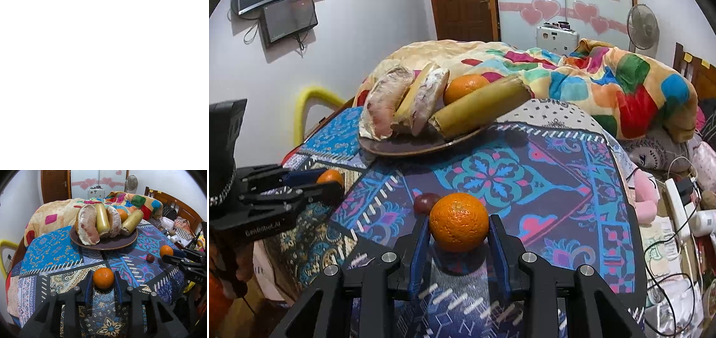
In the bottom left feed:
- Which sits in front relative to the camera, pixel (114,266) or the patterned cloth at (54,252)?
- pixel (114,266)
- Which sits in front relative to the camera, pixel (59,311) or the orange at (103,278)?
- pixel (59,311)
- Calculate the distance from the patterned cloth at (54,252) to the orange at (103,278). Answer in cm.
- 15 cm
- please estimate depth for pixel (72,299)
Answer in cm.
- 6 cm
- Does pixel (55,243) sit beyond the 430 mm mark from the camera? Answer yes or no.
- no
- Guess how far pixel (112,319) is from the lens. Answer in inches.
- 3 in
